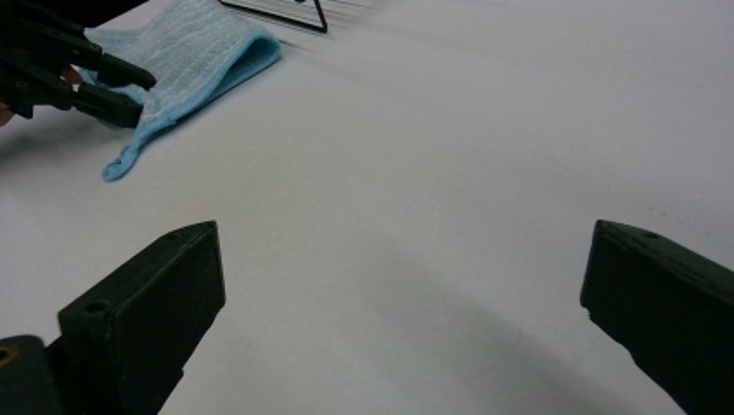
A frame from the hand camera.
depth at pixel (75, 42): 28 cm
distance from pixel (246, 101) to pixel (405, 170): 15 cm
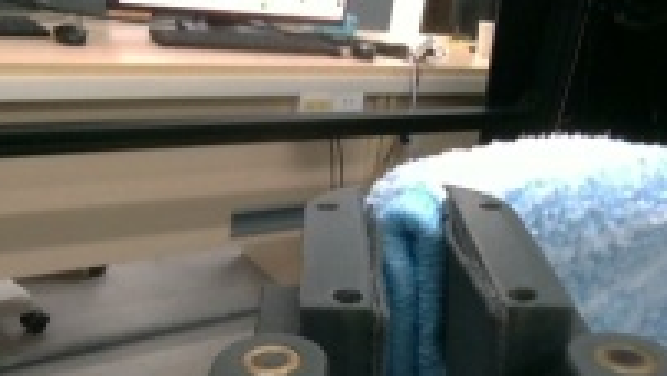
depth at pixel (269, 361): 7 cm
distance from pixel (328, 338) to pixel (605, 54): 161 cm
